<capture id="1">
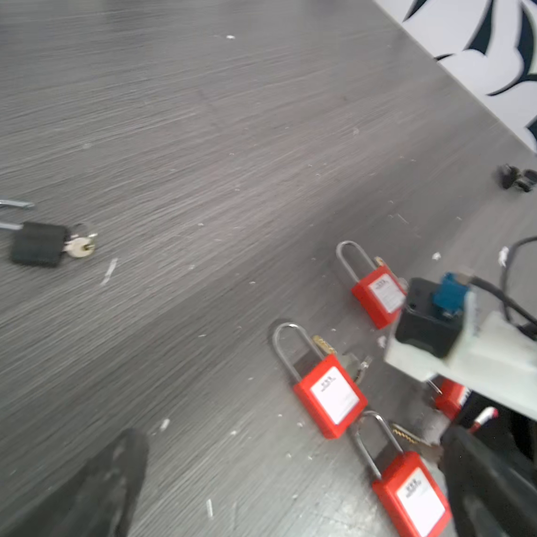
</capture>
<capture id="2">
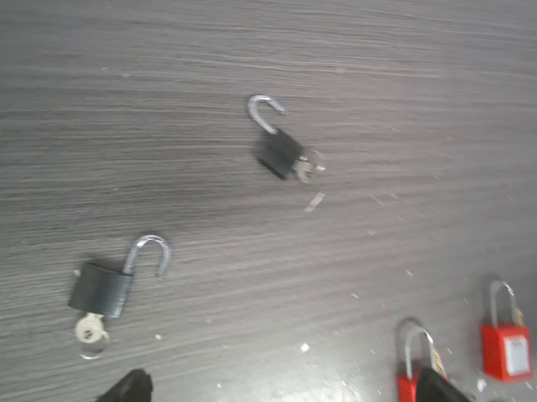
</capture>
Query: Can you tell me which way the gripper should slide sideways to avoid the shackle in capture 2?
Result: right
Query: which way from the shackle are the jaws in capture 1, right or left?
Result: left
